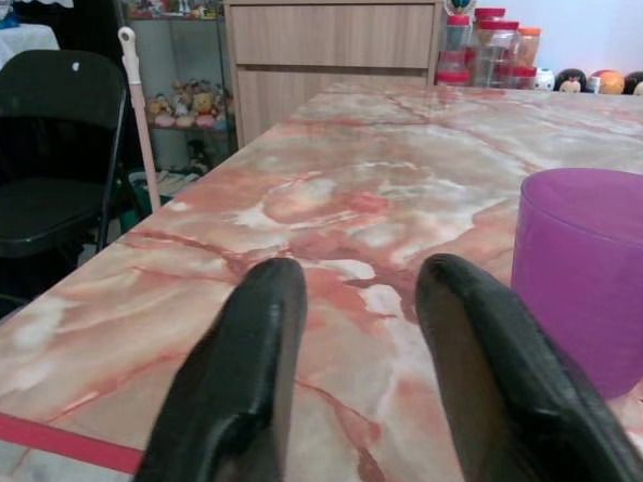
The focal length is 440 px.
1. pixel (265, 327) further from lens than pixel (143, 340)
Reply YES or NO.
NO
2. Work out which of pixel (166, 248) and the purple cup is closer to the camera.
The purple cup
